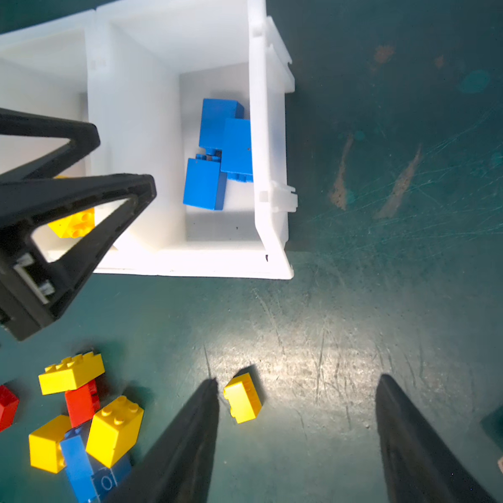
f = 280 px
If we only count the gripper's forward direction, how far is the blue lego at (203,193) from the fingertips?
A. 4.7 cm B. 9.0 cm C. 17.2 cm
C.
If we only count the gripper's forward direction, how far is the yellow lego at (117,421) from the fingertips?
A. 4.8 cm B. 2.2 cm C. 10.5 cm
C.
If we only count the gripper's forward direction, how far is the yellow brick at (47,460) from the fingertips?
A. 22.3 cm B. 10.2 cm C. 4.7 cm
B.
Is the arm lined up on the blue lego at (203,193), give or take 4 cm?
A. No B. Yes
A.
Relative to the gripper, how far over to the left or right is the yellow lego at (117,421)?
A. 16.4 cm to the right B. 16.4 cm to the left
B.
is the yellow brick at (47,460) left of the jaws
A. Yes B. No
A.
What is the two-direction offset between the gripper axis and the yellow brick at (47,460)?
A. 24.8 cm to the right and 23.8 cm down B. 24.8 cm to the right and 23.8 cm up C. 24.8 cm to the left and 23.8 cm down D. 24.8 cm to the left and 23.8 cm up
C.
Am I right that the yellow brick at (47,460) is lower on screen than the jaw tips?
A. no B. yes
B.
